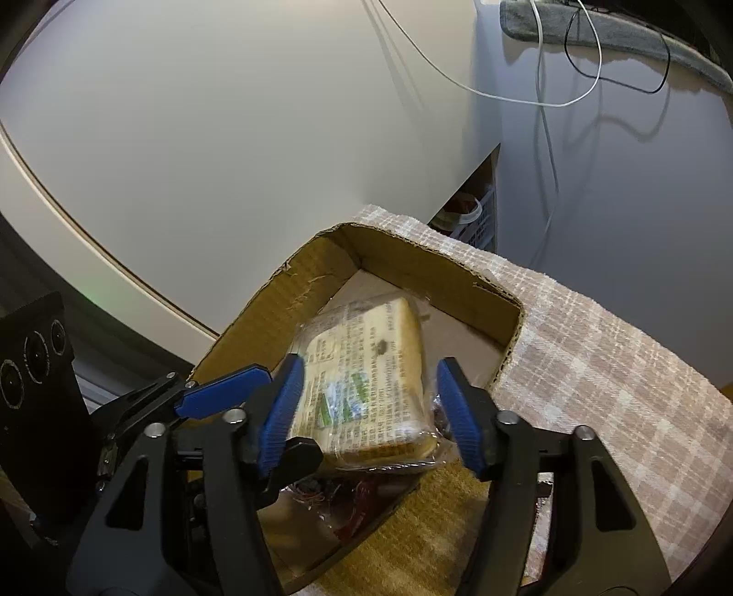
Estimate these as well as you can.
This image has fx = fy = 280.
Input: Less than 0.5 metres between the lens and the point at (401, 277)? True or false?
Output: true
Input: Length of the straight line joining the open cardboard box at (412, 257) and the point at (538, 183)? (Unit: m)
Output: 0.523 metres
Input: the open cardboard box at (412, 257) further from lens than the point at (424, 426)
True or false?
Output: true
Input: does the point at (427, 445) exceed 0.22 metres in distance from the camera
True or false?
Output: false
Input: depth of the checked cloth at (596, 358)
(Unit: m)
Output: 0.148 metres
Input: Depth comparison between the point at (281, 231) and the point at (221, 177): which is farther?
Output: the point at (281, 231)
